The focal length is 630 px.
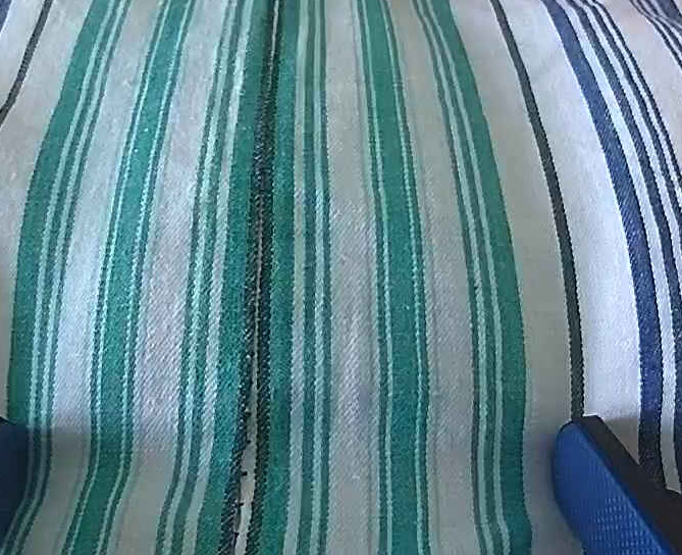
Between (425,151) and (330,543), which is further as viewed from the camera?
(425,151)

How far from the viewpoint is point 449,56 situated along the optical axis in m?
0.13

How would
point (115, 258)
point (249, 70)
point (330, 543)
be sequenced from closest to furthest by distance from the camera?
point (330, 543) → point (115, 258) → point (249, 70)

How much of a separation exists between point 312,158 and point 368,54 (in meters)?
0.03

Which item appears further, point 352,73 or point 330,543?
point 352,73

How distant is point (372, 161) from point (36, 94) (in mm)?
75

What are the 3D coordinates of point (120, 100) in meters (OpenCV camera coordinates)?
(-0.045, -0.036, 0.121)

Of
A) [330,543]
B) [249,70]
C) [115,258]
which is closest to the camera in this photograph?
[330,543]

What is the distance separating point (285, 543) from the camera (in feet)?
0.27

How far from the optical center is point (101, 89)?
12.3 cm

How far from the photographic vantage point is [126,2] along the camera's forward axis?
5.47 inches

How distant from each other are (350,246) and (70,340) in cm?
4.9

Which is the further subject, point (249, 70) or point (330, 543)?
point (249, 70)

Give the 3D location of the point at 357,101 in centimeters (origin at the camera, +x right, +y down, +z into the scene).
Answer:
(0.4, -3.5, 12.3)

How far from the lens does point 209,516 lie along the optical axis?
0.08 metres

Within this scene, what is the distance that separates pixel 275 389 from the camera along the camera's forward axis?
93mm

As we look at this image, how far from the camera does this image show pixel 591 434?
0.09 meters

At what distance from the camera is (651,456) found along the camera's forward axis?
0.294 ft

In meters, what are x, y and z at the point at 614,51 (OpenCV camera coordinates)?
(0.067, -0.053, 0.135)

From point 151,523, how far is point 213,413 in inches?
0.74

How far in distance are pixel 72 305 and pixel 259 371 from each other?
0.109ft

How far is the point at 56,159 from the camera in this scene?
0.11 m

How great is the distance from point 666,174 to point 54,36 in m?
0.14
